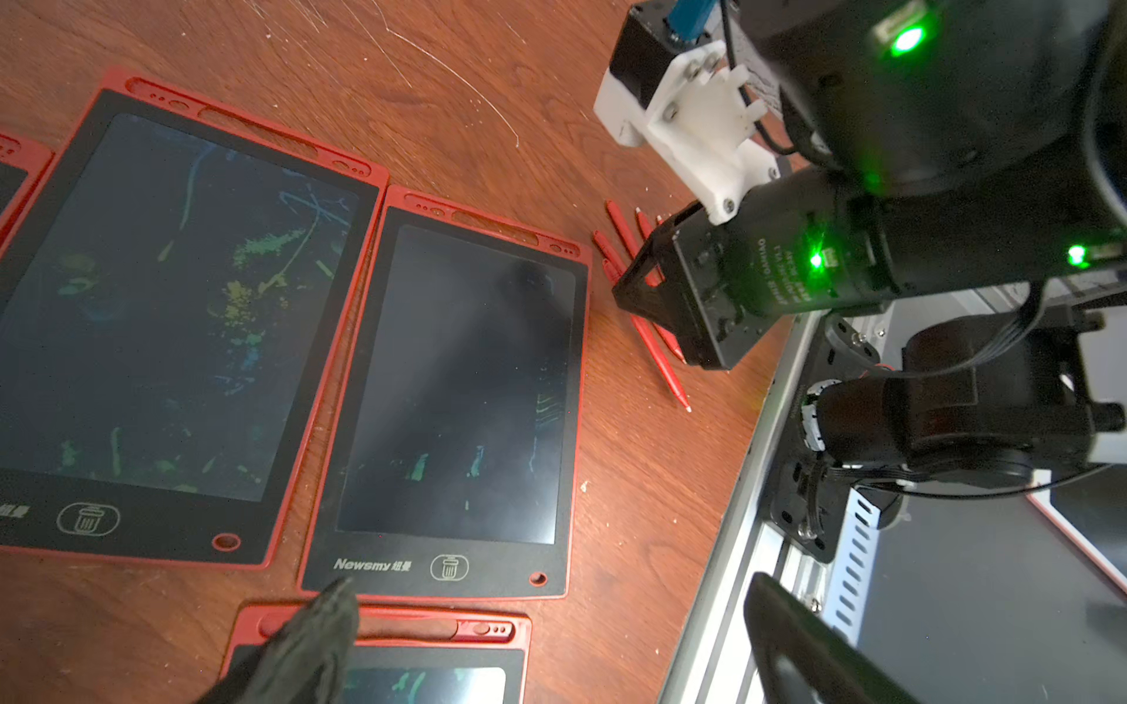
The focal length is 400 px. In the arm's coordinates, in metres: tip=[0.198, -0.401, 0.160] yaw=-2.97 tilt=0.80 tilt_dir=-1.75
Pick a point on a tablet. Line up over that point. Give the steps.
Tablet: at (185, 243)
Going straight down, the gripper lands at: (472, 524)
Offset right in the image ~ -0.156 m
Offset up in the image ~ 0.137 m
Image right, in the arm's axes = (cos(yaw), sin(yaw)) = (cos(-2.97), sin(-2.97)) = (-0.985, -0.171)
Image up, in the arm's axes = (-sin(yaw), cos(yaw)) = (0.171, -0.985)
Move = offset right * image right + offset up * image up = -0.156 * (-0.985, -0.171) + 0.137 * (0.171, -0.985) = (0.177, -0.108) m
New position = tip + move = (0.198, -0.401) + (0.177, -0.108) = (0.375, -0.509) m
Length of the move = sqrt(0.177**2 + (-0.108)**2) = 0.207 m
Lined up before moving (within 0.02 m)? 0.207 >= 0.02, so no
